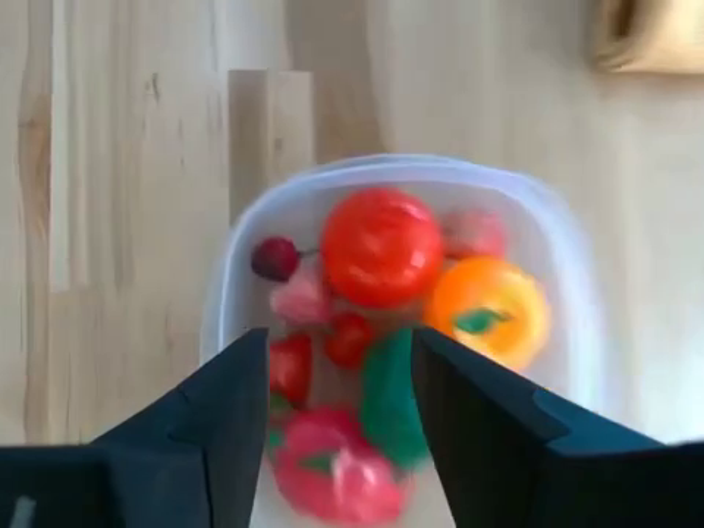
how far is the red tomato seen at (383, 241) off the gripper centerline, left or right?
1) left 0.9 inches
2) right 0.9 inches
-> 2
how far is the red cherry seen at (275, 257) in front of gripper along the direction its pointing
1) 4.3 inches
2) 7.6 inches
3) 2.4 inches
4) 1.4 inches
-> 1
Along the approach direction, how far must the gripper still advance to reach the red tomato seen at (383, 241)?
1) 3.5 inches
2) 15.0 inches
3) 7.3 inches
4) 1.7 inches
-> 1
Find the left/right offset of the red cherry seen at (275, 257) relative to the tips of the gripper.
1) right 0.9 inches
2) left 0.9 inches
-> 2
